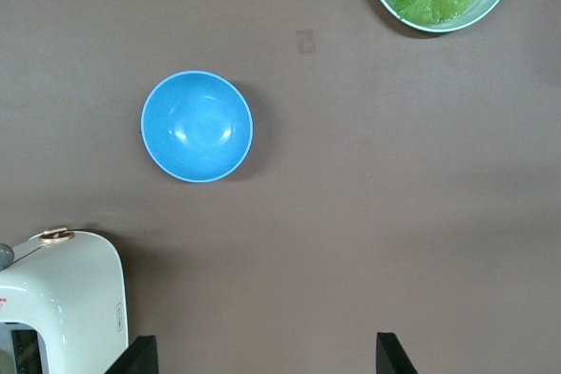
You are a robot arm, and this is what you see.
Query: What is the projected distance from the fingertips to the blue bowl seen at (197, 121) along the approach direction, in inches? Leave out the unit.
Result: 13.6
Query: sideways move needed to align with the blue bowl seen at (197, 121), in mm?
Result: left 118
